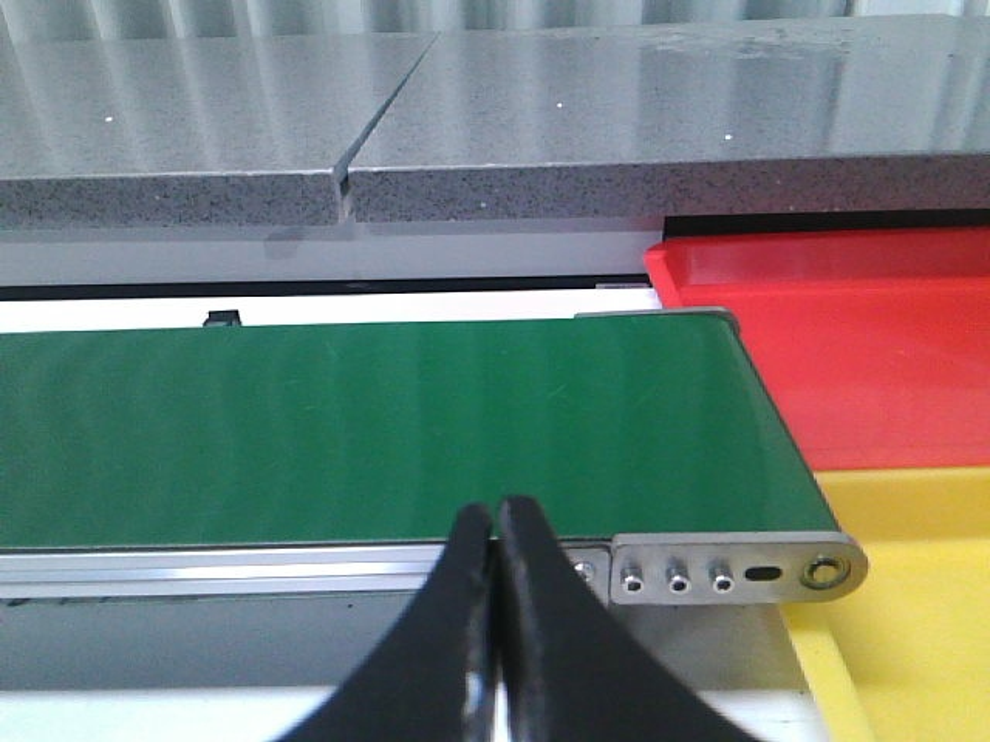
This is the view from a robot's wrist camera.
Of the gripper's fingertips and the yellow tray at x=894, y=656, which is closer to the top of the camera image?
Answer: The gripper's fingertips
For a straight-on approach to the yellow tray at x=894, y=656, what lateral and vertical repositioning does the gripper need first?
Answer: 14.6 cm right, then 13.4 cm down
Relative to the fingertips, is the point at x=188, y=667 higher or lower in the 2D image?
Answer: Lower
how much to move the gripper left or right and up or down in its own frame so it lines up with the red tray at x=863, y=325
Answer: 23.5 cm right, then 8.6 cm down
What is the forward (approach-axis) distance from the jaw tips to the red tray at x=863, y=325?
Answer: 37.4 cm
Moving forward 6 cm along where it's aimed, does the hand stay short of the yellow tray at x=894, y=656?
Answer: Yes
